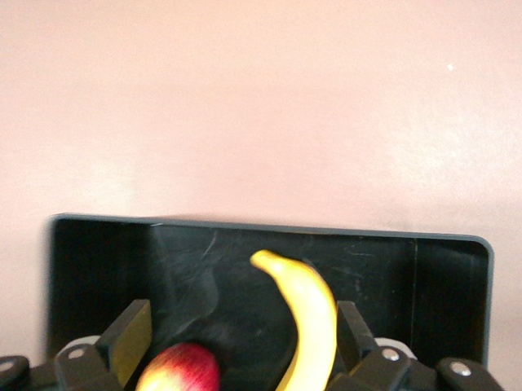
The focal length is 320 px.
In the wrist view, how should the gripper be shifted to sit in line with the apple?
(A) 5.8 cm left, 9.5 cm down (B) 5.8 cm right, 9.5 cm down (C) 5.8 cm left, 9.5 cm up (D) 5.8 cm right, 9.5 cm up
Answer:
(A)
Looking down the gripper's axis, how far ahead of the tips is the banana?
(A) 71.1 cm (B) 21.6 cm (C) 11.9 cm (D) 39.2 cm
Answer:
(C)
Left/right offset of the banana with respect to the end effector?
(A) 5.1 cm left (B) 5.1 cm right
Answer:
(B)
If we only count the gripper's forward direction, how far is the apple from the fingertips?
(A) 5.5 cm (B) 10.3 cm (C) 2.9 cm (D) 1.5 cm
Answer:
(B)
